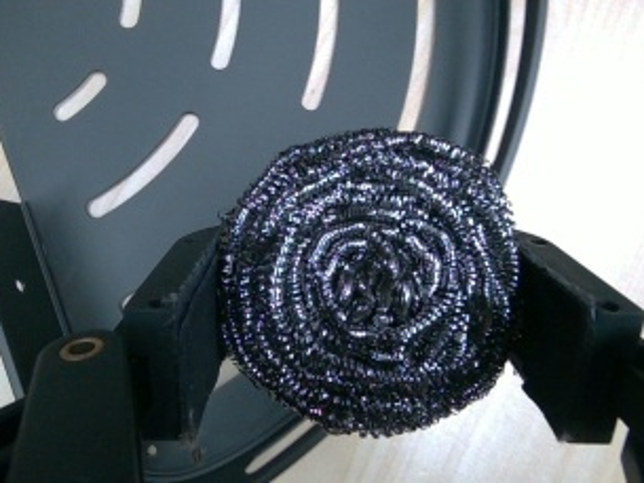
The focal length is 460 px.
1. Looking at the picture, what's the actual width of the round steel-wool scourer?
It measures about 5.3 centimeters.
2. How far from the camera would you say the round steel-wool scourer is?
I'd estimate 7.6 centimeters.
